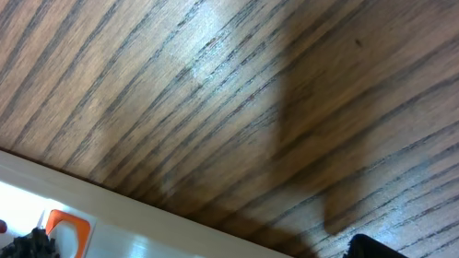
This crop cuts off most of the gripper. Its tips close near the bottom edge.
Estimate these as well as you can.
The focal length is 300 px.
Q: lateral/vertical alignment correction for the white elongated power strip at (144, 256)
A: 2 cm left, 0 cm down
